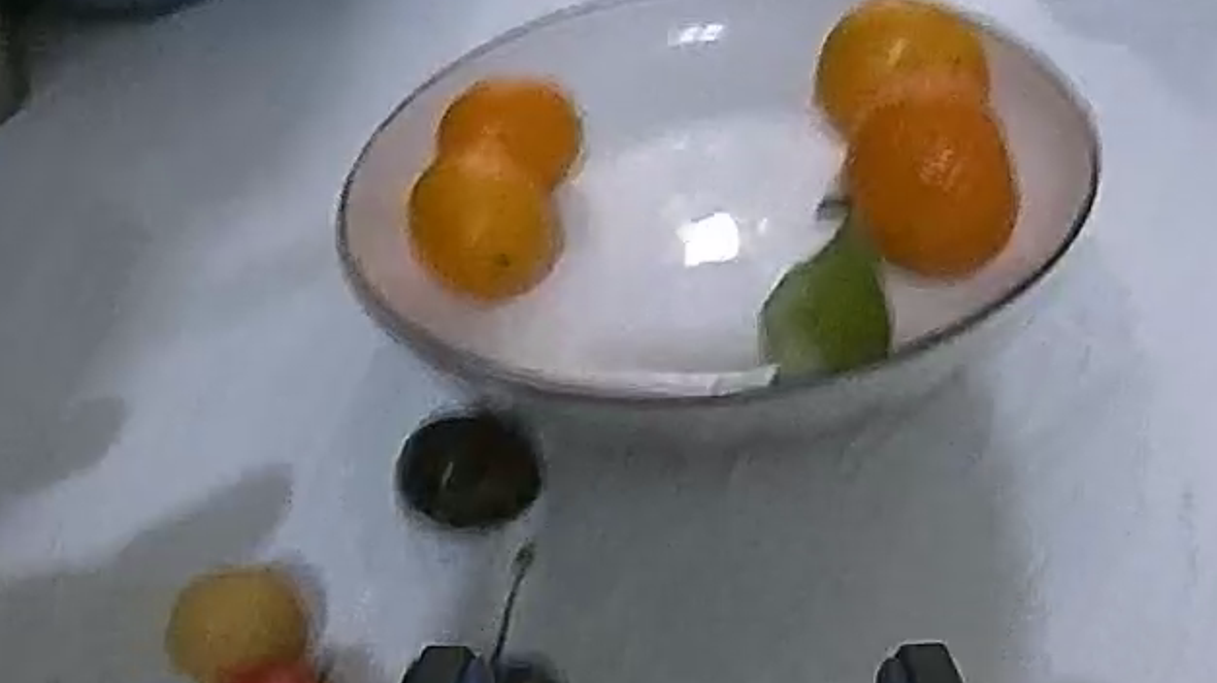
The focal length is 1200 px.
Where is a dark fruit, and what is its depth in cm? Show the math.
Position in the image: (472, 464)
Opposite edges: (394, 469), (544, 469)
Span in the image = 544 − 394 = 150 px
Physical span ≈ 3.0 cm
Distance = focal length × physical span / span in the image = 1200 × 3.0 / 150 = 24.0 cm
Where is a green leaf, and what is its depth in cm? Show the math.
Position in the image: (827, 303)
Opposite edges: (762, 309), (884, 285)
Span in the image = √((884 − 762)² + (309 − 285)²) = 124 px
Physical span ≈ 2.7 cm
Distance = focal length × physical span / span in the image = 1200 × 2.7 / 124 = 26.1 cm
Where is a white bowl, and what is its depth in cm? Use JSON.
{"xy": [1060, 115], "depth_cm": 27.4}
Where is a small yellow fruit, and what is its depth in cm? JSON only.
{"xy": [239, 619], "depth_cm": 20.5}
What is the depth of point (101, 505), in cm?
25.5
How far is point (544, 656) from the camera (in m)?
0.215
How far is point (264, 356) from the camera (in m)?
0.287
